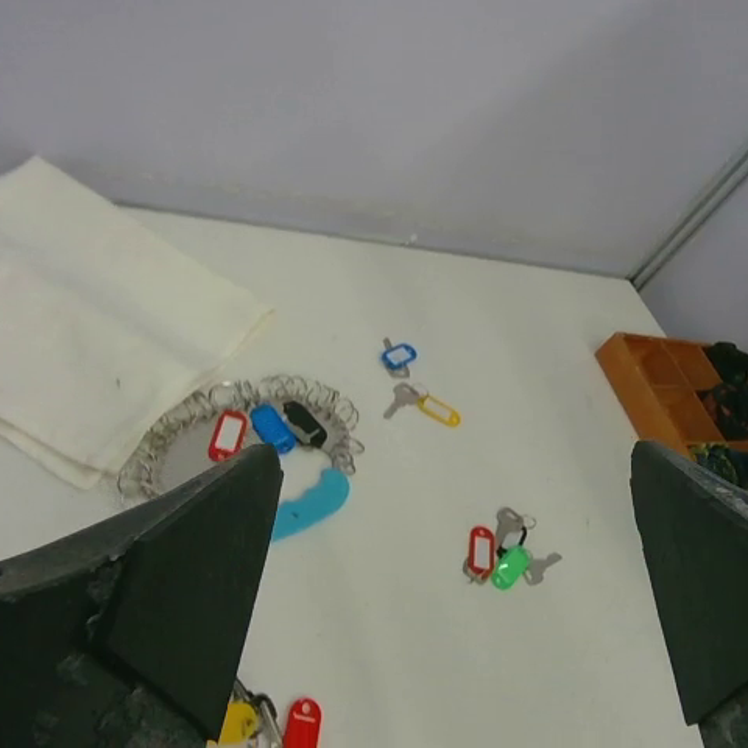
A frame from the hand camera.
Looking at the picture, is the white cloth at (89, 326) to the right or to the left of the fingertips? left
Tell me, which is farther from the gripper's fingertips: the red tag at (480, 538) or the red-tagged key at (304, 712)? red tag
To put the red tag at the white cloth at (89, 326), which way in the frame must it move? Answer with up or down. up
